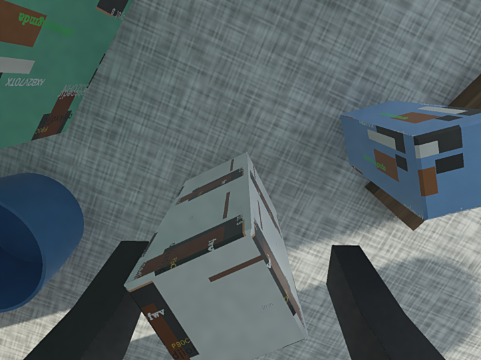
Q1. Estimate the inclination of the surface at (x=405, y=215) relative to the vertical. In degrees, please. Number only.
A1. 90

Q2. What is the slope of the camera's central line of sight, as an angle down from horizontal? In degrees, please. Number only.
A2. 74

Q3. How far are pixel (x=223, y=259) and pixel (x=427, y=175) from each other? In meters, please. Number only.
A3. 0.059

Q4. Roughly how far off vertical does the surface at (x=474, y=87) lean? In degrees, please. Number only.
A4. 0

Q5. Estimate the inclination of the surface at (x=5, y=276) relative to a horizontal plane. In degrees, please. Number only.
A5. 86

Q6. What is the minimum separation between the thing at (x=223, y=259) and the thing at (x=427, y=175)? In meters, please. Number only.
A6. 0.041

